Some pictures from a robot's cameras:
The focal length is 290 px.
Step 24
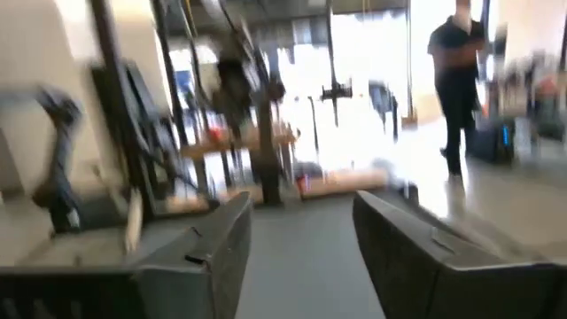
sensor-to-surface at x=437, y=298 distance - 0.06 m
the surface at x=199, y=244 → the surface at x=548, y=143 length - 4.20 m
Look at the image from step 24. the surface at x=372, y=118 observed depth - 4.16 m
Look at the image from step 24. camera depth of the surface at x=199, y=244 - 0.07 m
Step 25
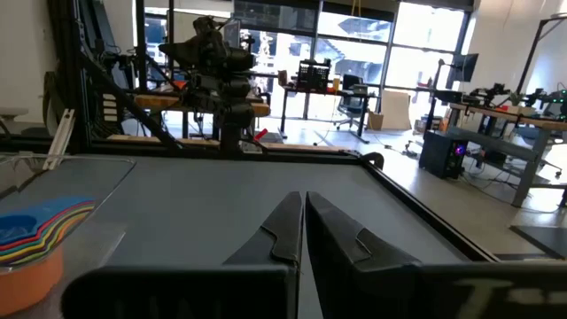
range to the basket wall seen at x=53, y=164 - 0.57 m
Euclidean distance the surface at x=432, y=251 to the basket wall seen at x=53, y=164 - 0.69 m
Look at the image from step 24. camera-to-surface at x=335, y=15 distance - 3.89 m
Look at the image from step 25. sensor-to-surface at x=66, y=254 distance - 0.33 m
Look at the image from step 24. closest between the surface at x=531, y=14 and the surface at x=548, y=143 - The surface at x=548, y=143
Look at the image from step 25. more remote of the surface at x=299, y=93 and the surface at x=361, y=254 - The surface at x=299, y=93
